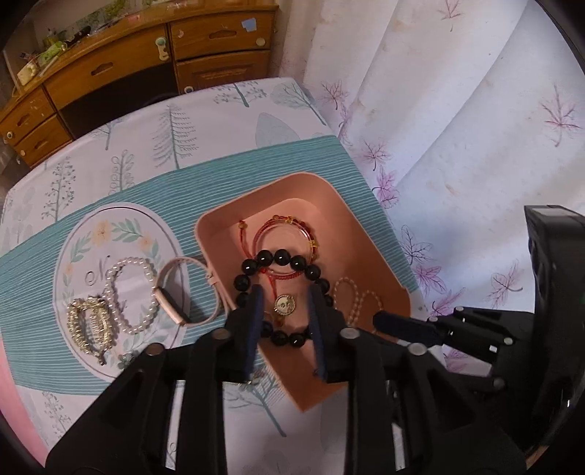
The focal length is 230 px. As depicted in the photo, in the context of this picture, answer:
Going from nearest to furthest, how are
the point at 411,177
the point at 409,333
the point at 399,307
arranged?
the point at 409,333 → the point at 399,307 → the point at 411,177

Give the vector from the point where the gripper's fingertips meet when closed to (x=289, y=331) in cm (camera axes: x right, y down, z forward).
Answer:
(0.3, 5.7, 6.0)

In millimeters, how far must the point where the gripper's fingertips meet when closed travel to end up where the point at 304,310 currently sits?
82

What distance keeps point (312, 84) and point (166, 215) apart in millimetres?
498

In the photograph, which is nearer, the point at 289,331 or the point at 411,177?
the point at 289,331

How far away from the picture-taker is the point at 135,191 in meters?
0.222

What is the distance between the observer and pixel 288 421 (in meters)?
0.157

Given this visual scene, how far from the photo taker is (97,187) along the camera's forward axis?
0.704 ft

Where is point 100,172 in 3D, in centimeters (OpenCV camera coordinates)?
(-25.7, -8.0, 22.3)

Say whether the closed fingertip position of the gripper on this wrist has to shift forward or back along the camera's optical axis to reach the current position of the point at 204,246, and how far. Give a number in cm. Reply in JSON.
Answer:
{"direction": "forward", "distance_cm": 4.2}

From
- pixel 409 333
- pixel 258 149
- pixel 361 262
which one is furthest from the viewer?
pixel 258 149

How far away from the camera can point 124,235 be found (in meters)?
0.201

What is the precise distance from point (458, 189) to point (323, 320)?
0.275 meters

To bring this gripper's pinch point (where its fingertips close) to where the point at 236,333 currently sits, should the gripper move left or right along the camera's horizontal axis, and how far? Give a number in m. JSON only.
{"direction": "left", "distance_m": 0.020}

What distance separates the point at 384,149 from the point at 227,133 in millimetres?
345

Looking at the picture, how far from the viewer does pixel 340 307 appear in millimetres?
205

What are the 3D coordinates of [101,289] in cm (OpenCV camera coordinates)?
(-20.0, 6.4, 17.4)

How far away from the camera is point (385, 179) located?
0.479m

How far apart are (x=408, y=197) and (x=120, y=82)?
0.897 metres

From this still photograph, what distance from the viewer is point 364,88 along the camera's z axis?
1.128ft

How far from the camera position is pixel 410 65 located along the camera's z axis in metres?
0.234

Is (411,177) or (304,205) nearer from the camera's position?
(304,205)

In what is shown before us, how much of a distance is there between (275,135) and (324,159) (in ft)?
0.241

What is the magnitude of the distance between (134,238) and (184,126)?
6.62 inches

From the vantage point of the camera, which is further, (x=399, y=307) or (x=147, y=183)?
(x=147, y=183)

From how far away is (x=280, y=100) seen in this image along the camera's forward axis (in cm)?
31.1

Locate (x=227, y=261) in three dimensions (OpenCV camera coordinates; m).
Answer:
(-0.056, 0.029, 0.203)
